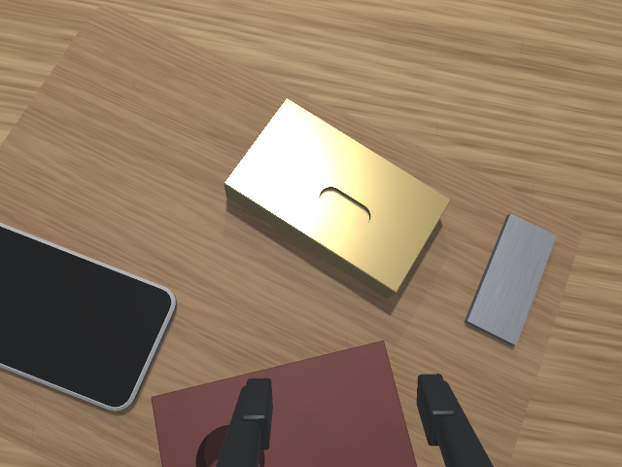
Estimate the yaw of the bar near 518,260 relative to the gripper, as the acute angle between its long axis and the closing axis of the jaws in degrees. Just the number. 62
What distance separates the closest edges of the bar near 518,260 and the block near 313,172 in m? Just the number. 0.04
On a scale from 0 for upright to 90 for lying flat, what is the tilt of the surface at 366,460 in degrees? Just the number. 90
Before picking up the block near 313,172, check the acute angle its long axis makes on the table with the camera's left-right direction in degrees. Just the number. 32
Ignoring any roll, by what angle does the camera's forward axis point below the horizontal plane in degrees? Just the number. 74
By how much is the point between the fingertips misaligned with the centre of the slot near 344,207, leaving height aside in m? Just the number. 0.10
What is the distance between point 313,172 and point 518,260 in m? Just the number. 0.14
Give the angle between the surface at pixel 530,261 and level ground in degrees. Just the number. 0
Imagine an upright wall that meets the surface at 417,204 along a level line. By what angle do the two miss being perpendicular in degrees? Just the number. 0
